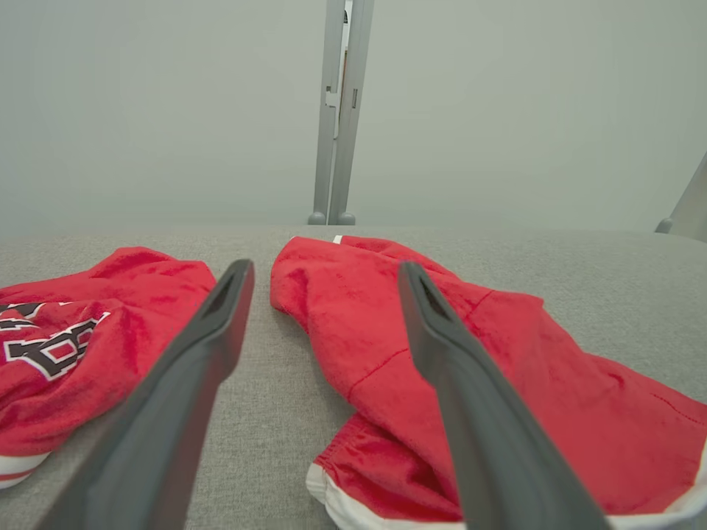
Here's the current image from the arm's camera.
**the depth at the surface at x=540, y=142? Answer in metres.**
0.845

**I want to know how far the surface at x=62, y=18 is from the surface at x=160, y=159. Answer in metres.**
0.268

**Which one is deeper in the image, the surface at x=62, y=18 or the surface at x=379, y=147?**
surface at x=379, y=147

**distance from the surface at x=660, y=112 to the surface at x=540, y=142? Answer in metres.**
0.308

**Does the surface at x=300, y=122 lie beyond 2 m of the camera? (yes/no)**
no

